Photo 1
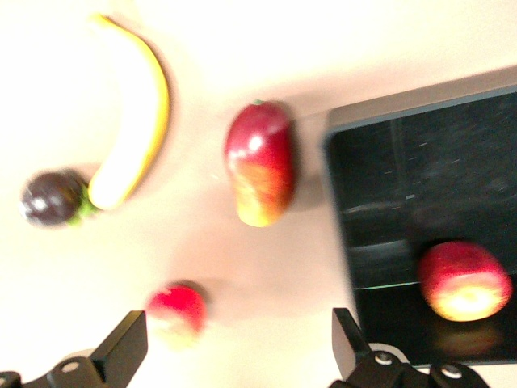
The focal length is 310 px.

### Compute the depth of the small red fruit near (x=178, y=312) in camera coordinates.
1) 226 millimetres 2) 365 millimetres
2)

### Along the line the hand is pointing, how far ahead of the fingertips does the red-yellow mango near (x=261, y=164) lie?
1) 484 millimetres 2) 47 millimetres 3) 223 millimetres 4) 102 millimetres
4)

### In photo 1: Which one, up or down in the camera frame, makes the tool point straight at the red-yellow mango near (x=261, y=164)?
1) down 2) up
2)

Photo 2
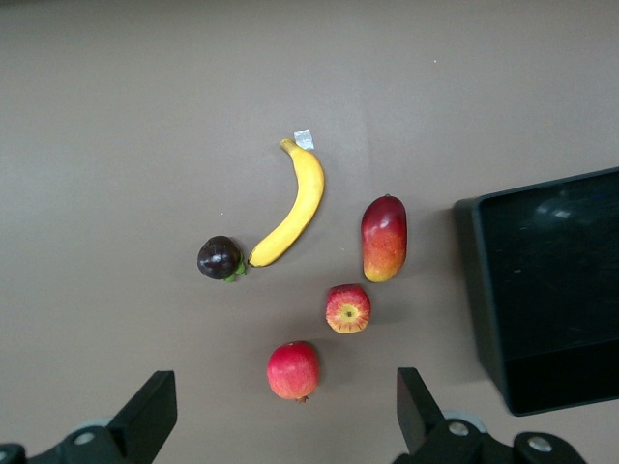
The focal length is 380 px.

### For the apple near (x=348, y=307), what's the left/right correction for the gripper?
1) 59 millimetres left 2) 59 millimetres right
2)

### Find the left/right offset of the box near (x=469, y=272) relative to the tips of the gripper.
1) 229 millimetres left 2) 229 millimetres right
2)

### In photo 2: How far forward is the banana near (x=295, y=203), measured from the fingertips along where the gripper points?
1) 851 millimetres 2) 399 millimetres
2)

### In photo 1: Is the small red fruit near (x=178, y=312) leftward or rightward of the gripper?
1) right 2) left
2)

